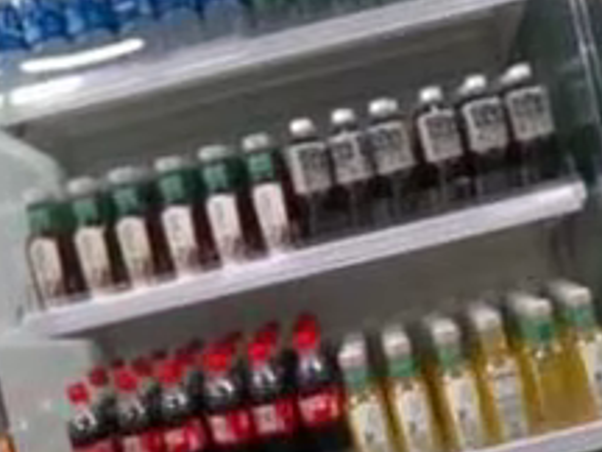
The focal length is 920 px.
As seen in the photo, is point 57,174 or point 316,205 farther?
point 57,174

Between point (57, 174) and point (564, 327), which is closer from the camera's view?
point (564, 327)

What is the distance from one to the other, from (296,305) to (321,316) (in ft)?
0.16

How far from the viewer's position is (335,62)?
1.55 m

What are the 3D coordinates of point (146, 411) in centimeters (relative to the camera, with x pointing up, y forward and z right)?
(-28.7, 142.2, -23.6)

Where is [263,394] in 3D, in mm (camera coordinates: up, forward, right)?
(-259, 1408, -55)

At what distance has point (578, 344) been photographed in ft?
4.50

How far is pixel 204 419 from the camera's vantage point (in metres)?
1.41

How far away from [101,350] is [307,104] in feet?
1.95

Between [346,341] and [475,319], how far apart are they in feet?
0.75

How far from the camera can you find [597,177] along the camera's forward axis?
131.9 cm

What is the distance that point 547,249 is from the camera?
5.450 feet

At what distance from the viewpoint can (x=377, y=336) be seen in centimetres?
159.4

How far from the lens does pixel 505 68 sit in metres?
1.59

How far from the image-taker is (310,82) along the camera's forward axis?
5.313 feet

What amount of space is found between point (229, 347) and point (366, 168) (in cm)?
36.1

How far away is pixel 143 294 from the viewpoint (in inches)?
55.82

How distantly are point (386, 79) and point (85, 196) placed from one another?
22.20 inches

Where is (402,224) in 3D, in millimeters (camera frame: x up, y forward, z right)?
(1, 1409, 159)

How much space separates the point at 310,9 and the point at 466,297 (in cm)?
57.5
